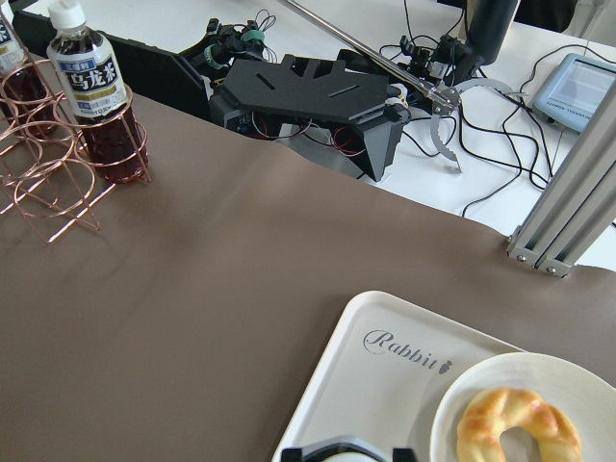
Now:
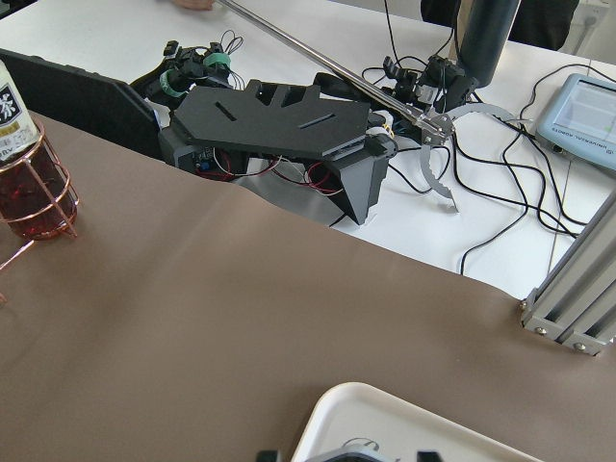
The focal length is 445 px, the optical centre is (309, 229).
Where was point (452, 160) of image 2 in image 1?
[458, 128]
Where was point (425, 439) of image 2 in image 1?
[429, 332]
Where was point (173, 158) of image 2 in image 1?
[223, 120]
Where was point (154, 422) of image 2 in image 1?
[224, 316]
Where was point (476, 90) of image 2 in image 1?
[482, 67]
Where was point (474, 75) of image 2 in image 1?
[479, 53]
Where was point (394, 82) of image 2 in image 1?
[409, 58]
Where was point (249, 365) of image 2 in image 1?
[294, 279]
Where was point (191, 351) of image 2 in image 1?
[248, 268]
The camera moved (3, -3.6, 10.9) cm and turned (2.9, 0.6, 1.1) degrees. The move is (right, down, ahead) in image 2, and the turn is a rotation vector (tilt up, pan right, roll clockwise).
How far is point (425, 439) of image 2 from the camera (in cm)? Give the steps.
In image 1: (429, 332)
Lens distortion: small
Without the rotation = (429, 332) rotated by (-2.9, -0.6, -1.1) degrees = (428, 353)
Disparity in y = 353 - 439 = -86 px
Pixels from centre = 353 - 229 = 124 px
Depth = (focal length * move down - pixels from centre * move ahead) / disparity = (445 * (-3.6) - 124 * 10.9) / (-86) = (-1602 - 1351.6) / (-86) = -2953.6 / (-86) = 34.3 cm
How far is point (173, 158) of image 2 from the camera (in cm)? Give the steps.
In image 1: (223, 120)
Lens distortion: small
Without the rotation = (223, 120) rotated by (-2.9, -0.6, -1.1) degrees = (217, 145)
Disparity in x = 217 - 173 = 44 px
Pixels from centre = 217 - 309 = -92 px
Depth = (focal length * move right - pixels from centre * move ahead) / disparity = (445 * 3 - (-92) * 10.9) / 44 = (1335 - (-1002.8)) / 44 = 2337.8 / 44 = 53.1 cm
